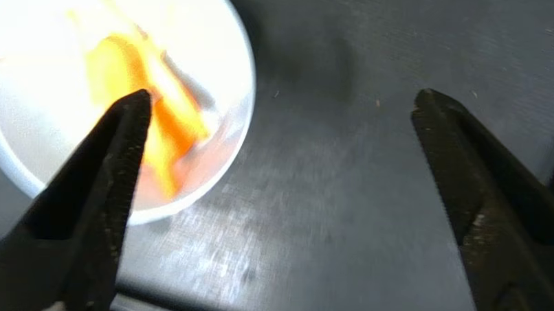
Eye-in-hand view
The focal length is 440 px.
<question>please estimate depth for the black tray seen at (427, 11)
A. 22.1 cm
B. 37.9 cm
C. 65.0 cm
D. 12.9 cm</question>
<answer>A.</answer>
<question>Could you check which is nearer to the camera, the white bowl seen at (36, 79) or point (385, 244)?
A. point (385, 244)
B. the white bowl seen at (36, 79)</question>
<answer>B.</answer>
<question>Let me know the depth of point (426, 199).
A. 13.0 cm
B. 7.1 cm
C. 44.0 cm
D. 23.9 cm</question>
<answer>D.</answer>
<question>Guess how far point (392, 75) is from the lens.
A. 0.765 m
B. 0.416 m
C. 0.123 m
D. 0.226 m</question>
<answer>D.</answer>
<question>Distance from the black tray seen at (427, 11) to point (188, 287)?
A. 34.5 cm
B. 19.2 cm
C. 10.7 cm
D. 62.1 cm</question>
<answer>B.</answer>
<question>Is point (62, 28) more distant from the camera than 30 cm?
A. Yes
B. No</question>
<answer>B.</answer>
